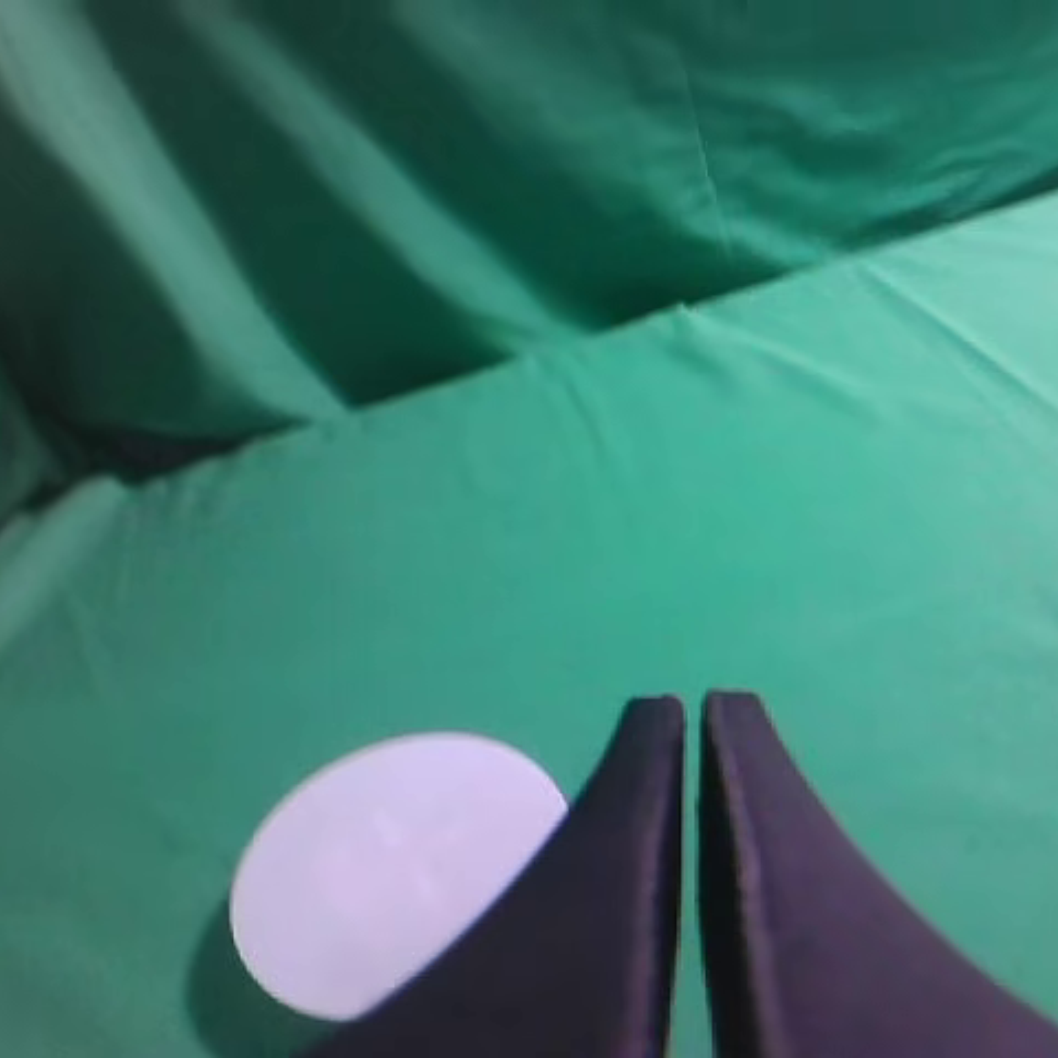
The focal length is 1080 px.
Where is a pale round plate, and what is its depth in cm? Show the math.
Location: (393, 871)
Edge pixels: (256, 981), (496, 741)
Size in the image = sqrt((496 - 256)^2 + (981 - 741)^2) = 339 px
Actual size: about 11.6 cm
Depth = focal length * actual size / size in the image = 1080 * 11.6 / 339 = 37.0 cm
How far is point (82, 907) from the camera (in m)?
0.408
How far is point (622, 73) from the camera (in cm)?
70.7
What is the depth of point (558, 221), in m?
0.741
